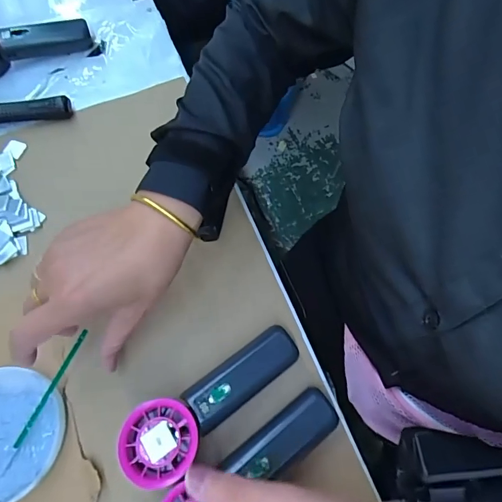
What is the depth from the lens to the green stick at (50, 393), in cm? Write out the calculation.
Edge pixels: (86, 330), (14, 450)
Actual span parallel to the image plane ≈ 11.9 cm
Span in the image = √((86 − 14)² + (450 − 330)²) = 140 px
Focal length ≈ 400 px
Depth = focal length × actual span ÷ span in the image = 400 × 11.9 ÷ 140 = 34.0 cm
